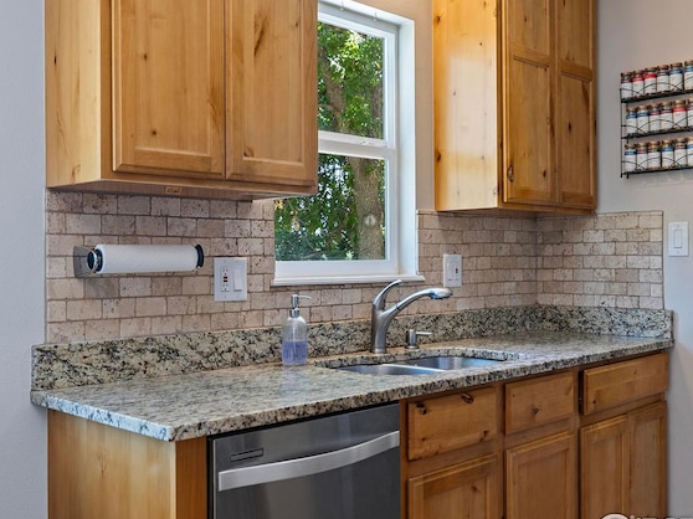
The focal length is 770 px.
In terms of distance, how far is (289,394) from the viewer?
5.88 ft

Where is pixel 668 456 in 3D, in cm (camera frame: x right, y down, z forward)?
(127, 78, 302)

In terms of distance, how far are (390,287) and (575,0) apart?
1475mm

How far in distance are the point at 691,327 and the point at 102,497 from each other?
7.47ft

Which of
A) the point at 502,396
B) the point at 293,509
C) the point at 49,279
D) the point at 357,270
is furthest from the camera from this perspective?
the point at 357,270

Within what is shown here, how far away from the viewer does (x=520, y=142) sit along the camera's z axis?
284 cm

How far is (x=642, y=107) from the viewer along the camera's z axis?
10.1ft

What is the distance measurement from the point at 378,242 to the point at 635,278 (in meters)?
1.09

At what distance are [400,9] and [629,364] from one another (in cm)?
155

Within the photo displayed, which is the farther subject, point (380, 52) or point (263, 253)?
point (380, 52)

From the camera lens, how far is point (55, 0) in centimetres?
189

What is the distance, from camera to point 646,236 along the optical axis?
308 centimetres

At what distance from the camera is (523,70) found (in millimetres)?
2849

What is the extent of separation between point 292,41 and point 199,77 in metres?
0.33

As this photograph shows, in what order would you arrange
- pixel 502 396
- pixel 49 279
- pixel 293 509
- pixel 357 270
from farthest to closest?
pixel 357 270 > pixel 502 396 > pixel 49 279 > pixel 293 509

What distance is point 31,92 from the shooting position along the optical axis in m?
1.90

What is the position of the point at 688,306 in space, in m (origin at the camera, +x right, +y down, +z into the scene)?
(1.32, 0.18, 2.96)

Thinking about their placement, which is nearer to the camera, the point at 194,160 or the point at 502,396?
the point at 194,160

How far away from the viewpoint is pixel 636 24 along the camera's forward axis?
10.2 ft

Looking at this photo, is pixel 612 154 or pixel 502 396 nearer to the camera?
pixel 502 396

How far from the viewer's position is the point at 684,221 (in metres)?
2.97

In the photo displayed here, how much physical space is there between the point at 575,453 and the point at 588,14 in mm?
1794

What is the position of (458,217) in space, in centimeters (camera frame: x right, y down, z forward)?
(45, -17, 307)
